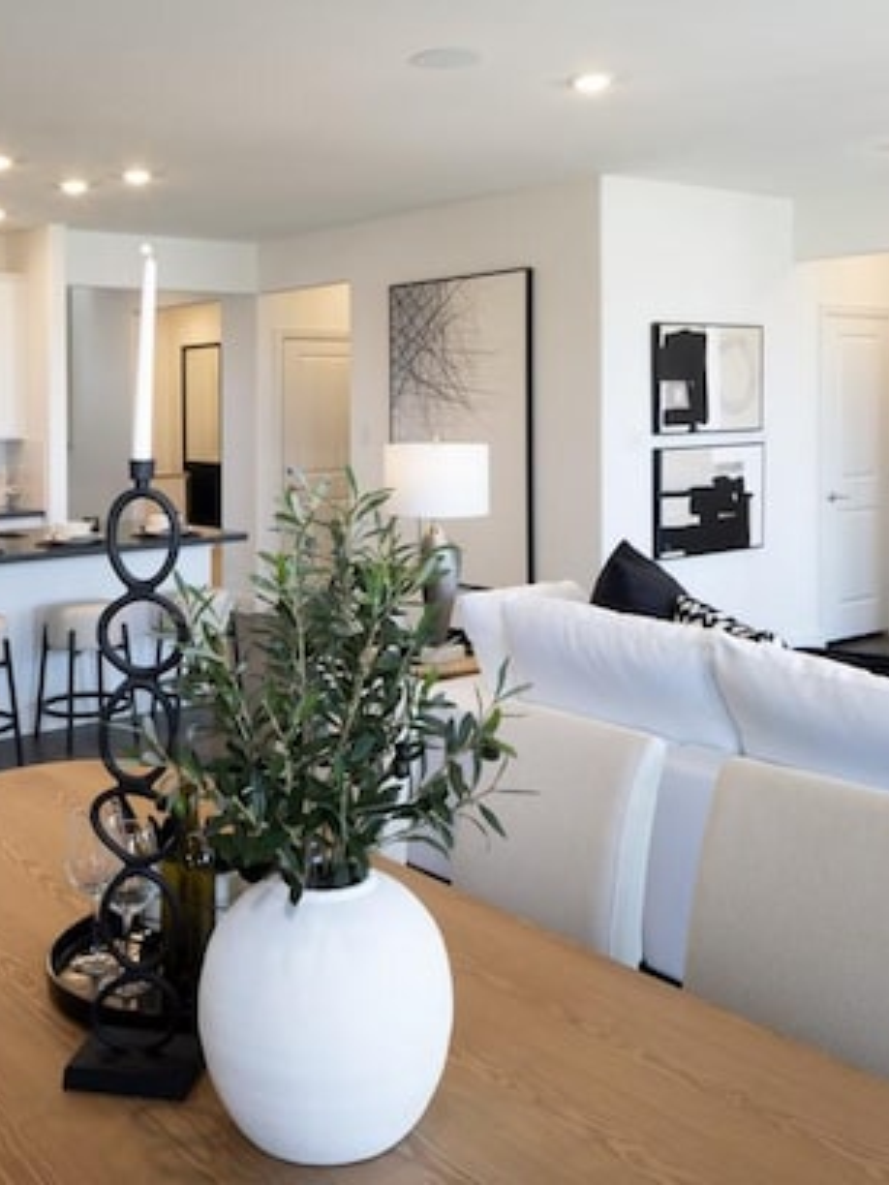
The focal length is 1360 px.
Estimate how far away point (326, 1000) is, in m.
1.317
